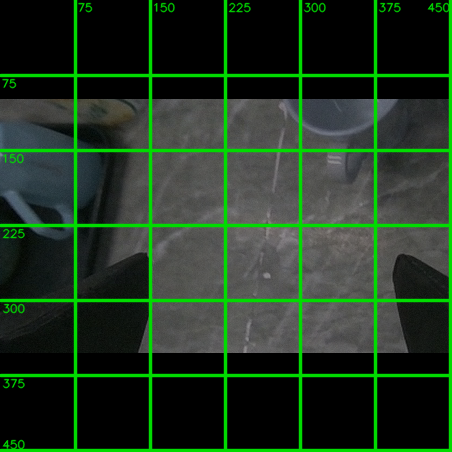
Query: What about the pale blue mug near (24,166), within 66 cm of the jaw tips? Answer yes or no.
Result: Yes.
